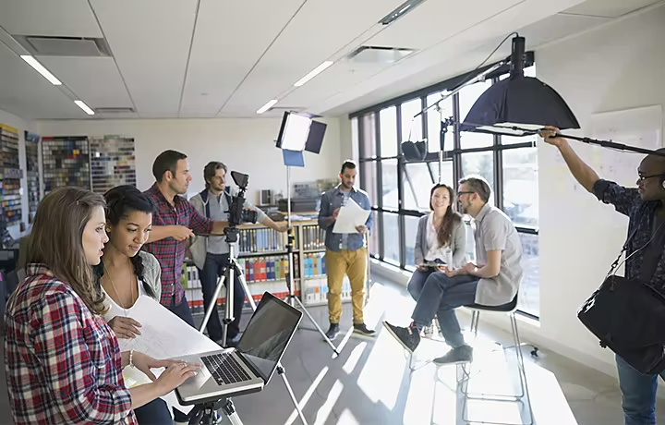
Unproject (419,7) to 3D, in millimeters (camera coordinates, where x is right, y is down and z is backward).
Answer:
(503, -1179, -2924)

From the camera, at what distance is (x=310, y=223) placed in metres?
5.59

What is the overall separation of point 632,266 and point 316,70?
329 cm

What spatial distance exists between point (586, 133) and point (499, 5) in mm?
1368

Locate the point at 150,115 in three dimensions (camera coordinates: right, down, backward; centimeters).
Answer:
(-280, -148, -778)

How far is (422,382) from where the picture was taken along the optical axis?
11.9 feet

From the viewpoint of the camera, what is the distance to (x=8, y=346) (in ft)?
4.04

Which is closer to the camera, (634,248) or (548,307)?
(634,248)

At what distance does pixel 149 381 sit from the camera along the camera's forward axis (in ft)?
6.27

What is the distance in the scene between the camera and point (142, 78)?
4.73m

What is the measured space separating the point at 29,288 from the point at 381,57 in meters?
3.54

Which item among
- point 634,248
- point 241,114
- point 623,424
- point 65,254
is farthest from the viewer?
point 241,114

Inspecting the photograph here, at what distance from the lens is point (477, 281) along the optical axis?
322cm

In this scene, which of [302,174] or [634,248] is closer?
[634,248]

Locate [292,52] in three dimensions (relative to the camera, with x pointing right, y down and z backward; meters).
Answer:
(-0.31, -1.23, -3.90)

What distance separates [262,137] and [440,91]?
366 centimetres

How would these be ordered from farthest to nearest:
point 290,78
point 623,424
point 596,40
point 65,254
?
point 290,78 > point 596,40 > point 623,424 > point 65,254

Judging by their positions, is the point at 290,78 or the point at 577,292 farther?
the point at 290,78

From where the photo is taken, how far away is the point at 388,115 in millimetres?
7262

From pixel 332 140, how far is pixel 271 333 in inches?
286

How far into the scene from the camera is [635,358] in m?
1.91

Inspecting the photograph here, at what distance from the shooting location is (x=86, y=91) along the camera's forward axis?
17.5ft

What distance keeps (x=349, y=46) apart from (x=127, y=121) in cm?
546
